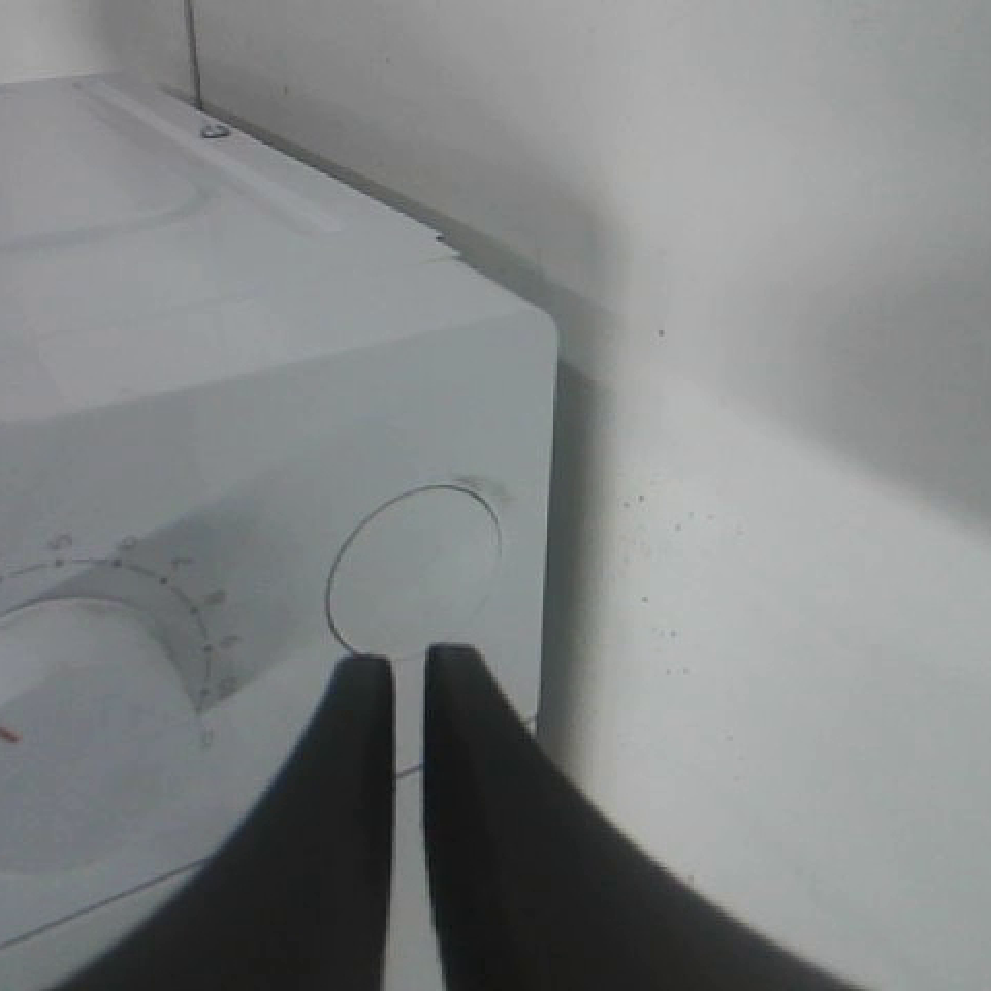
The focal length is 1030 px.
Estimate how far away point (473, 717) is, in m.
0.098
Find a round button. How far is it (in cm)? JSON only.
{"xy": [416, 568], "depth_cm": 17.6}
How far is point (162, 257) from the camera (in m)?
0.199
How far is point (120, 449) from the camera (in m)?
0.144
